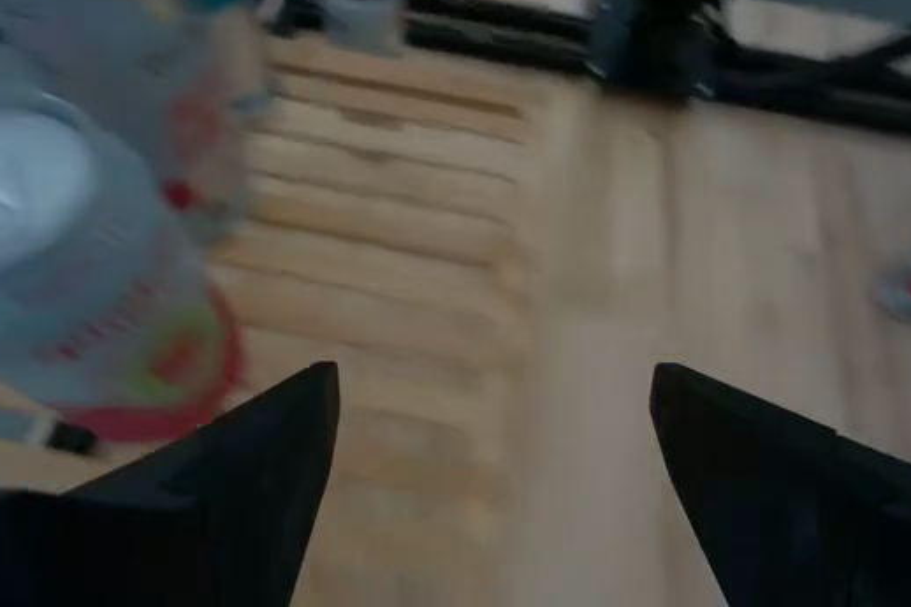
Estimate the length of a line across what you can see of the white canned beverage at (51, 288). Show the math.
True size ≈ 6.4 cm
Edges: (4, 380), (125, 148)
Size in the image = √((125 - 4)² + (380 - 148)²) = 262 px
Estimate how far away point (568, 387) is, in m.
0.414
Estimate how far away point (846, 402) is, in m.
0.425
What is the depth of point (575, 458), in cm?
39.0
